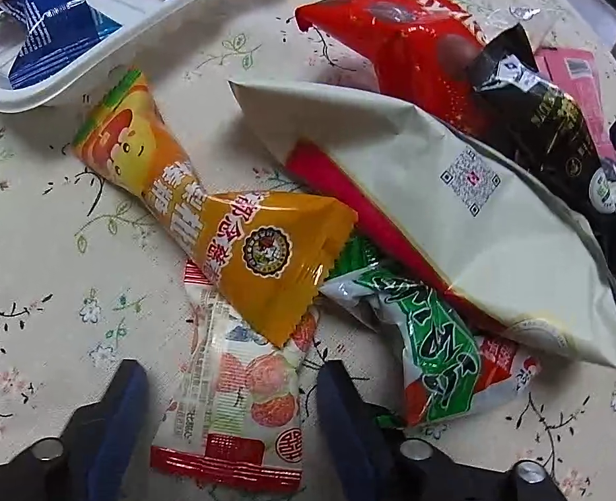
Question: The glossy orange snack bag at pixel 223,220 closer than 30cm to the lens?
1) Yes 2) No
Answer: 1) Yes

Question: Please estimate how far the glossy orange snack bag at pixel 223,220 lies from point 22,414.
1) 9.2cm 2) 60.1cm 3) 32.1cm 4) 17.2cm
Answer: 1) 9.2cm

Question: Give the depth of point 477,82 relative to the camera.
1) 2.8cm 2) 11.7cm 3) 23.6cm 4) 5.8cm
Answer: 2) 11.7cm

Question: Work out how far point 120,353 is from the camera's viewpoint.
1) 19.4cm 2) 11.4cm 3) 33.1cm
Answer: 2) 11.4cm

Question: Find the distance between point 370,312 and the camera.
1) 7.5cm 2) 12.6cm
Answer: 2) 12.6cm

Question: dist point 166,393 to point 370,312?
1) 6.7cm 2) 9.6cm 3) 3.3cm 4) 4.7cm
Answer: 1) 6.7cm

